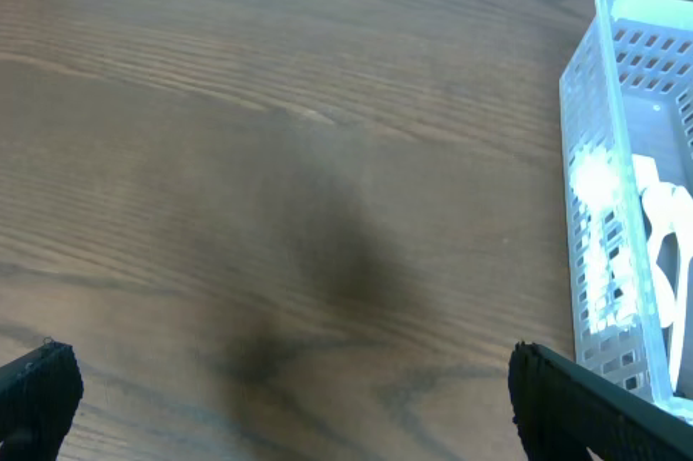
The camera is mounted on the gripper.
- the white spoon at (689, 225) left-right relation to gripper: right
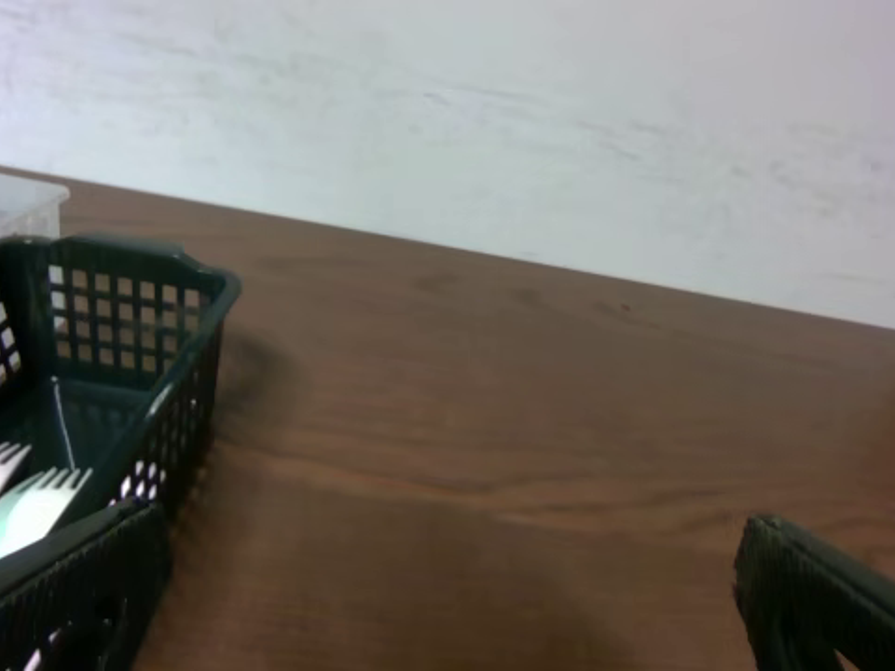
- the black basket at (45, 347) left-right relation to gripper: left
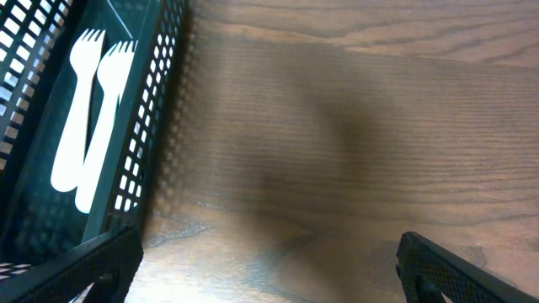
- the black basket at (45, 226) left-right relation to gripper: left
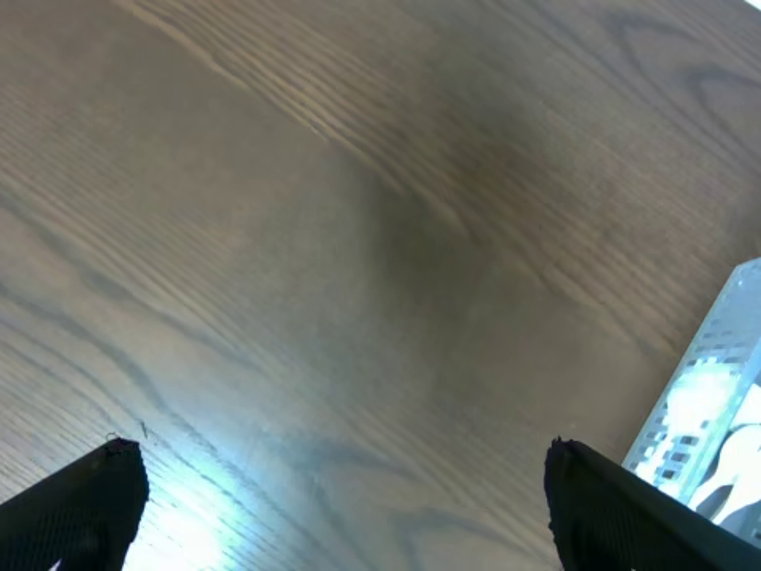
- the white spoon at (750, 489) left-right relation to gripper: right
